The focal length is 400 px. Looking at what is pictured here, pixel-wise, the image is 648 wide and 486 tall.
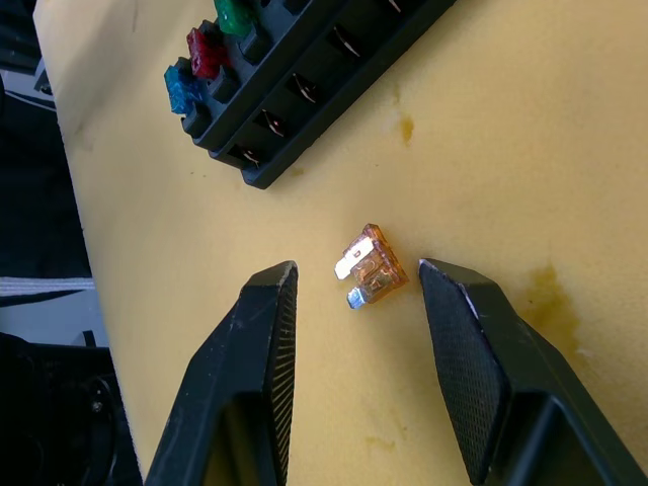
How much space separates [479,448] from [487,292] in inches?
1.09

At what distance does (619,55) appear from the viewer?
0.079 metres

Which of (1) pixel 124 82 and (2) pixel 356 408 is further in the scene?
(1) pixel 124 82

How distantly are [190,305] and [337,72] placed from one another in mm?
111

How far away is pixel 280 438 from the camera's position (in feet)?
0.220

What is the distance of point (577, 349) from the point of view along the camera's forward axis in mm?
79

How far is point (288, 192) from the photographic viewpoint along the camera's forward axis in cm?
13.8

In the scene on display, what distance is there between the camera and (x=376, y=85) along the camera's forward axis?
11.8cm

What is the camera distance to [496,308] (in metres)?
0.073

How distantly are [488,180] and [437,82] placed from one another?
0.032 m

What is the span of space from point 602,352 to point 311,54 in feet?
0.318

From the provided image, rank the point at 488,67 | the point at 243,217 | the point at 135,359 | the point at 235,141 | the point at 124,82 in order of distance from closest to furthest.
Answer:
the point at 488,67, the point at 235,141, the point at 243,217, the point at 135,359, the point at 124,82

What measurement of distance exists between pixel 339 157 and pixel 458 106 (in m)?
0.039

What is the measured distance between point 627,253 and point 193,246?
0.148m

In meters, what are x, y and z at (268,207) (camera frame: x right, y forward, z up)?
(-0.020, 0.144, 0.013)

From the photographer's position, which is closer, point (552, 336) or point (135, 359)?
point (552, 336)

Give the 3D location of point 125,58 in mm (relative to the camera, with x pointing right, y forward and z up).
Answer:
(-124, 244, 115)

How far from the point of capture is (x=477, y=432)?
69 mm

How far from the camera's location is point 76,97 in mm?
296

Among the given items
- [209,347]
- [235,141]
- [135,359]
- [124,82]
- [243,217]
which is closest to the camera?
[209,347]

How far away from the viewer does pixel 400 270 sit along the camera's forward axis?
104 millimetres

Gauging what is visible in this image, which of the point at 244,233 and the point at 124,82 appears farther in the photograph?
the point at 124,82

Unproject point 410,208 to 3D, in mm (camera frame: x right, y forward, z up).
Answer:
(23, 106, 9)
